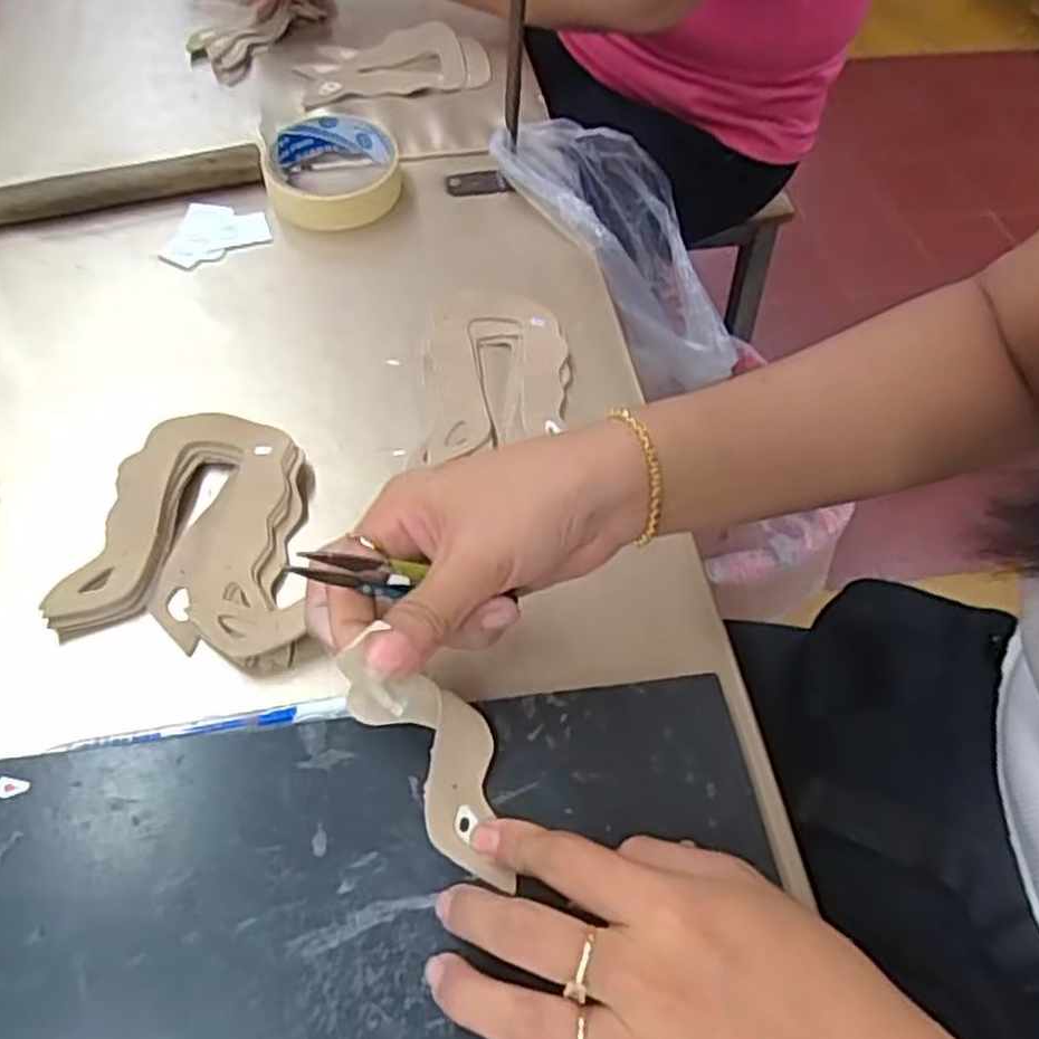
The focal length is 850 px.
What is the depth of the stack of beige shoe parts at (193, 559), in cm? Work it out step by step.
Opposite edges: (41, 602), (303, 602)
True size ≈ 12.3 cm
Apparent size = 303 − 41 = 262 px
Depth = focal length × true size / apparent size = 850 × 12.3 / 262 = 39.9 cm
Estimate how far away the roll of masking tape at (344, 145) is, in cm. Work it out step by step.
Opposite edges: (261, 172), (401, 172)
True size ≈ 9.0 cm
Apparent size = 401 − 261 = 140 px
Depth = focal length × true size / apparent size = 850 × 9.0 / 140 = 54.6 cm
